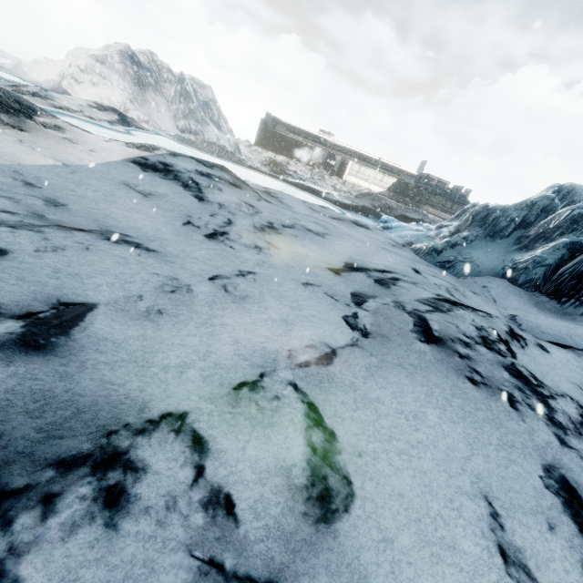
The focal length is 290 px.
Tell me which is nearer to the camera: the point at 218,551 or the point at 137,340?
the point at 218,551

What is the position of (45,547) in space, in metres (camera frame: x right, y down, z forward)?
(-0.99, 1.03, 1.17)

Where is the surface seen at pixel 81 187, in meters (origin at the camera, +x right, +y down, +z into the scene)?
(-4.23, -2.10, 5.88)

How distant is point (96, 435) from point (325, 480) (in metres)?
1.50

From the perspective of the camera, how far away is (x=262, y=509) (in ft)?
5.59

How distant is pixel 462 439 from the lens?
9.85ft

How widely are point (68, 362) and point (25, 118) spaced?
8.82m

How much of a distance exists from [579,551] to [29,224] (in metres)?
6.28

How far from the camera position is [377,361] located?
12.1ft

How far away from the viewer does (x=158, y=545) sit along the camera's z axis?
1.35 meters

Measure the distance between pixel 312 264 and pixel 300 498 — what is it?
5164 millimetres

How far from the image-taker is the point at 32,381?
1795 millimetres

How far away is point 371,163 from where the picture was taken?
4722cm

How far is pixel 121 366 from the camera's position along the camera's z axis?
2.24m

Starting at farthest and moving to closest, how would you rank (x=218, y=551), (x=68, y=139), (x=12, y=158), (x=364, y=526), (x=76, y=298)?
(x=68, y=139), (x=12, y=158), (x=76, y=298), (x=364, y=526), (x=218, y=551)

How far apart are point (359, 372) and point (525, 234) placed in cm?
1261

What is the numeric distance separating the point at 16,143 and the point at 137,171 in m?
2.39

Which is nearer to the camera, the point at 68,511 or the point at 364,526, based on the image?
the point at 68,511

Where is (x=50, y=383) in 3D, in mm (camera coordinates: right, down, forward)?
(-1518, 583, 1837)

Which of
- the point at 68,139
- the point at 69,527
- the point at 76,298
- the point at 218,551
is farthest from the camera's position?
the point at 68,139

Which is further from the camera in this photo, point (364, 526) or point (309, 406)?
point (309, 406)

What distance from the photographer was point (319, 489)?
6.48 ft

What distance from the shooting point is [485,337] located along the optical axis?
4.91 meters
